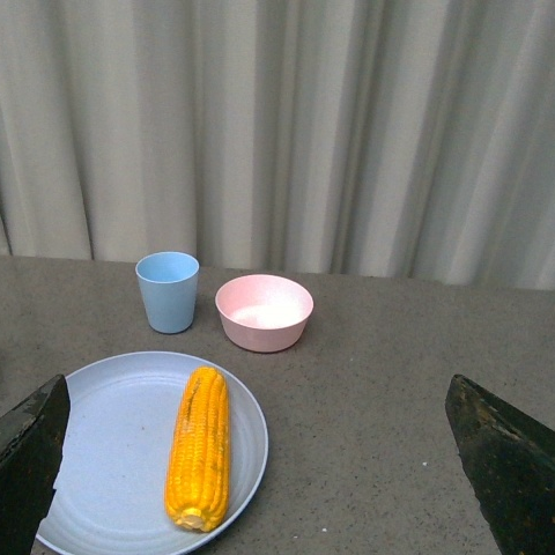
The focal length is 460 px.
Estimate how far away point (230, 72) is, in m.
0.592
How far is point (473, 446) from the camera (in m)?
0.090
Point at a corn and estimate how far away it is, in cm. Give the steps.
Pixel: (199, 473)
Edge pixels: (172, 446), (229, 451)
Size in pixels = sqrt((229 - 172)^2 + (451 - 446)^2) = 57 px
Real size: about 4.7 cm
Distance from the camera = focal length * real size / size in pixels = 460 * 4.7 / 57 = 37.9 cm
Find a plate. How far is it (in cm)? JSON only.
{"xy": [106, 509], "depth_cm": 36.7}
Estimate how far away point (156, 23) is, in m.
0.561
